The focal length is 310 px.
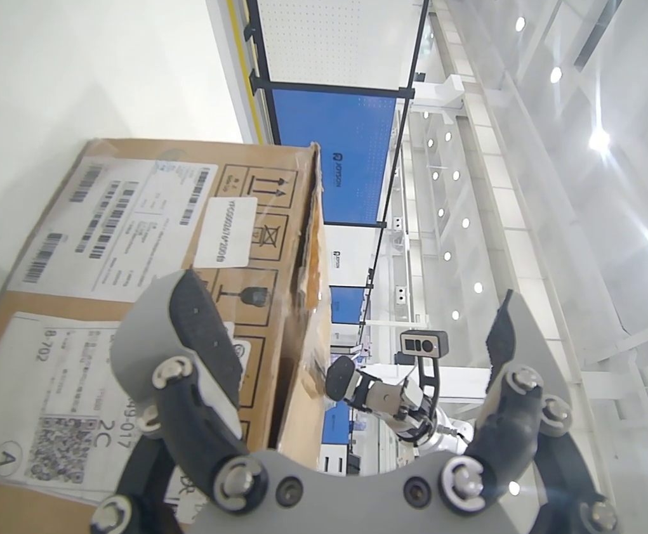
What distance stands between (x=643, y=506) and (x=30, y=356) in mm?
6218

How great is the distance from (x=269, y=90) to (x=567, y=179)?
5.002 meters

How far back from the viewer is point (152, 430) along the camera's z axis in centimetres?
7.7

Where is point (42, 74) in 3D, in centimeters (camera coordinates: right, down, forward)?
(-16.7, -11.4, 18.6)

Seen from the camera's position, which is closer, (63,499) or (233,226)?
(63,499)

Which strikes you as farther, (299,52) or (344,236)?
(344,236)

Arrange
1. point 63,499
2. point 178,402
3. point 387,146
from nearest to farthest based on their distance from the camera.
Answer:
point 178,402 → point 63,499 → point 387,146

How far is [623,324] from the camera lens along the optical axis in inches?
145.83

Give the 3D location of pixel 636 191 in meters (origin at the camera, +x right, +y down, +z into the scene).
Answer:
(4.288, -1.061, 3.610)

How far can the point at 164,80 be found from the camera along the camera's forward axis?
30.0cm

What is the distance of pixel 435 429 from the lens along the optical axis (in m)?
0.385

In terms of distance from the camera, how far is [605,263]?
13.022ft

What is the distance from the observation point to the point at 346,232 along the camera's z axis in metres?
3.435

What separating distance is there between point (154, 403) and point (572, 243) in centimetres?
589.4

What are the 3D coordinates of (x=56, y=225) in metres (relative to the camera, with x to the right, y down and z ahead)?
(-0.155, -0.024, 0.184)

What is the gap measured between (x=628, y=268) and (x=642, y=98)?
2.374 metres

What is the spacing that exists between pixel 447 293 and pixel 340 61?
5414 mm

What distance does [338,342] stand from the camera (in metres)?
5.494

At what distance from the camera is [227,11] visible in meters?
1.788

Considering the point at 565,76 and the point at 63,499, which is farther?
the point at 565,76

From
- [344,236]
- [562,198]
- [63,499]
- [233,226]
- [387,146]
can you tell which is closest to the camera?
[63,499]

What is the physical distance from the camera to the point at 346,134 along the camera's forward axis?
2.476m

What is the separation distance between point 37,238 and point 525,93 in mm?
7369
